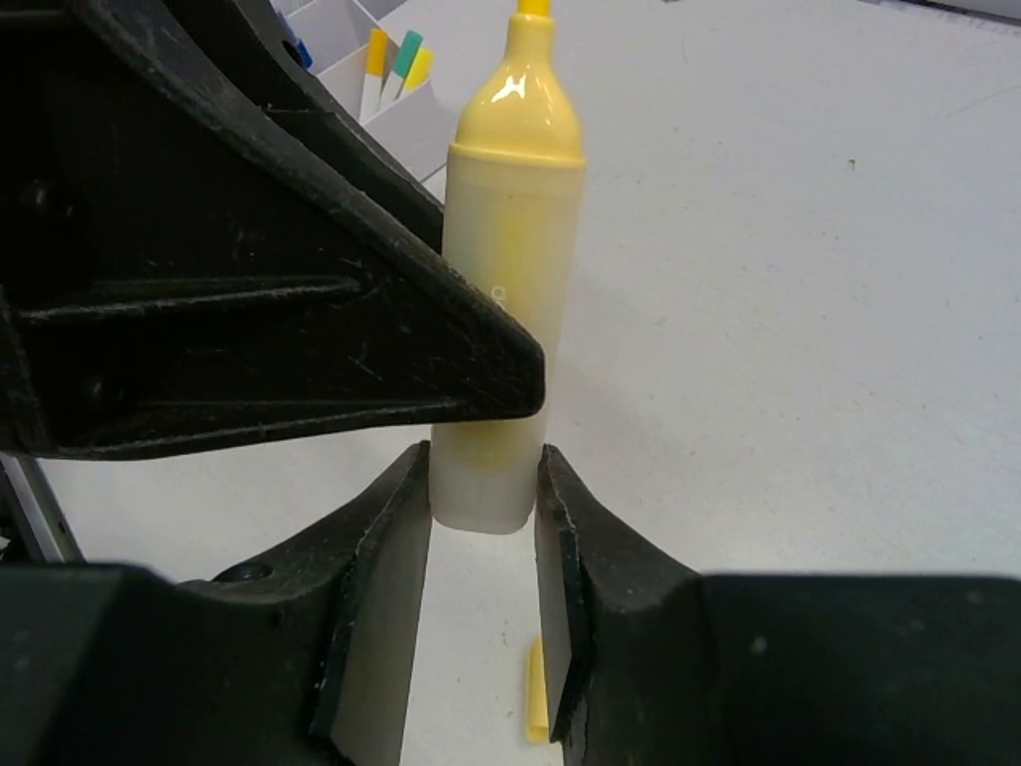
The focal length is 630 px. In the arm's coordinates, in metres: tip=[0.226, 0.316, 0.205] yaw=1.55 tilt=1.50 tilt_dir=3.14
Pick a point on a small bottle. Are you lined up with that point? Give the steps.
Small bottle: pixel (516, 163)
Going straight down, the gripper lands at: (484, 462)
Gap right in the image ~ 0.023 m
Gap up in the image ~ 0.016 m
Image right, in the arm's axes = (cos(yaw), sin(yaw)) = (cos(1.55), sin(1.55)) = (0.021, 1.000)
Image up, in the arm's axes = (-sin(yaw), cos(yaw)) = (-1.000, 0.021)
Move = gap right * image right + gap up * image up = 0.023 * (0.021, 1.000) + 0.016 * (-1.000, 0.021) = (-0.016, 0.023) m
New position = tip + move = (0.226, 0.316) + (-0.016, 0.023) = (0.210, 0.339) m
Distance to move = sqrt((-0.016)**2 + 0.023**2) = 0.028 m
Lined up (within 0.02 m)? 0.028 >= 0.02, so no
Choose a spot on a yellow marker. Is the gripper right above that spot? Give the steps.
Yellow marker: pixel (423, 59)
Going straight down, the gripper lands at: (484, 462)
Gap right in the image ~ -0.079 m
Gap up in the image ~ 0.376 m
Image right, in the arm's axes = (cos(yaw), sin(yaw)) = (cos(1.55), sin(1.55)) = (0.021, 1.000)
Image up, in the arm's axes = (-sin(yaw), cos(yaw)) = (-1.000, 0.021)
Move = gap right * image right + gap up * image up = -0.079 * (0.021, 1.000) + 0.376 * (-1.000, 0.021) = (-0.378, -0.071) m
New position = tip + move = (0.226, 0.316) + (-0.378, -0.071) = (-0.152, 0.245) m
Distance to move = sqrt((-0.378)**2 + (-0.071)**2) = 0.385 m
Lined up (within 0.02 m)? 0.385 >= 0.02, so no
